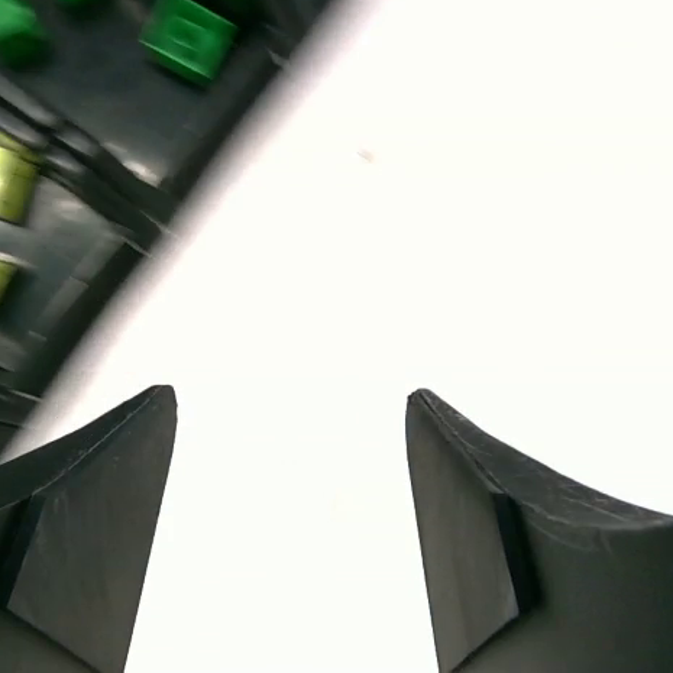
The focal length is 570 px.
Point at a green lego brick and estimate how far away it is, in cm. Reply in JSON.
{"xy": [188, 36], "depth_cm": 28.8}
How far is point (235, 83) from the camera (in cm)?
27.6
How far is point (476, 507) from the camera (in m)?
0.085
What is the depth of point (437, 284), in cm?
34.6
